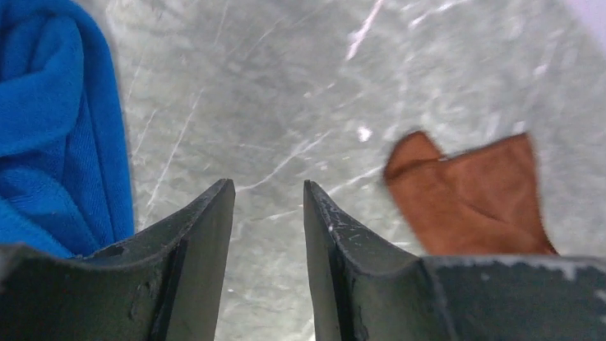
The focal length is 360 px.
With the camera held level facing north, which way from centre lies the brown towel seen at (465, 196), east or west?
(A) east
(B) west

(A)

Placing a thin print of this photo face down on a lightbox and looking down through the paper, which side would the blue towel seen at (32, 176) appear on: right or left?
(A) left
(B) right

(B)

